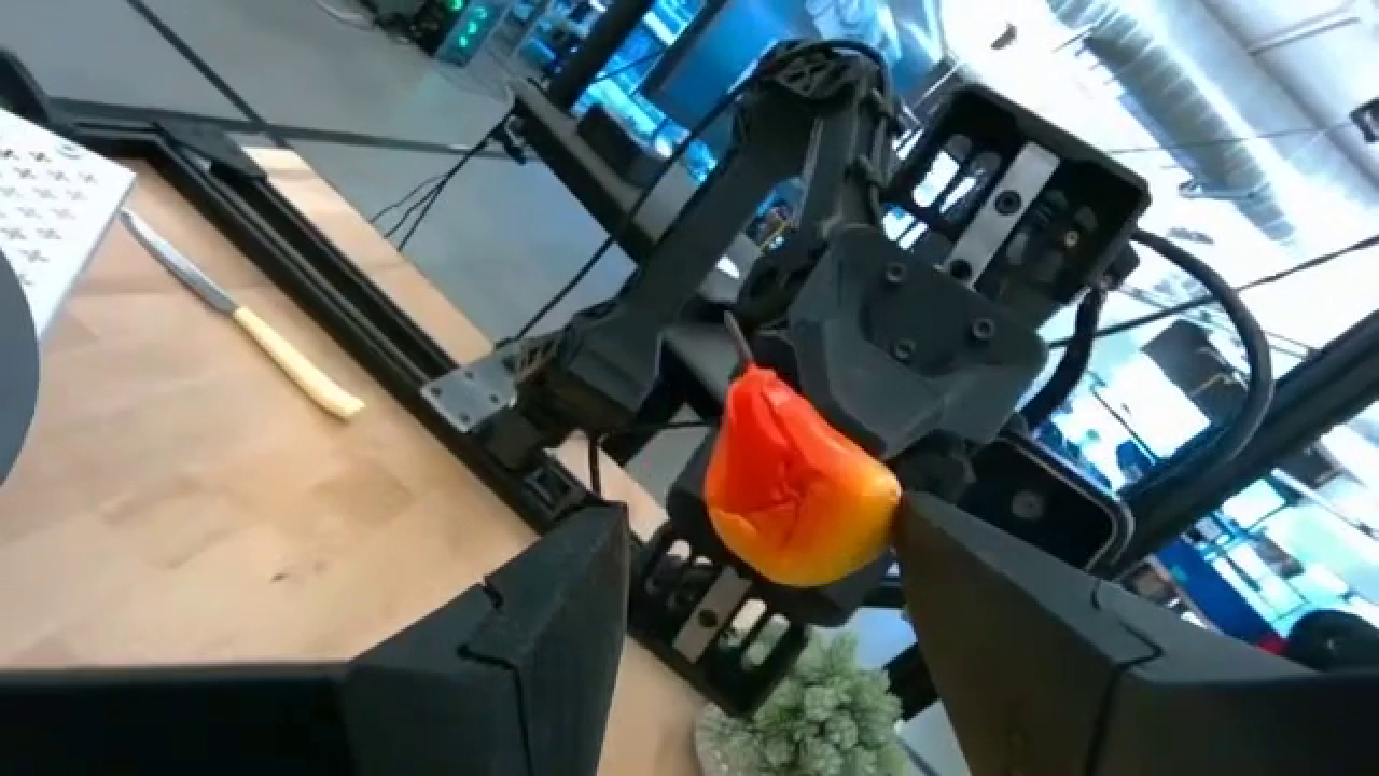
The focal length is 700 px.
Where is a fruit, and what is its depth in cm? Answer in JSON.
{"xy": [796, 479], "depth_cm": 10.7}
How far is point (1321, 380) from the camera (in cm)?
43.2
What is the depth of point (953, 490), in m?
0.197
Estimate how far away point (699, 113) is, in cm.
93.8
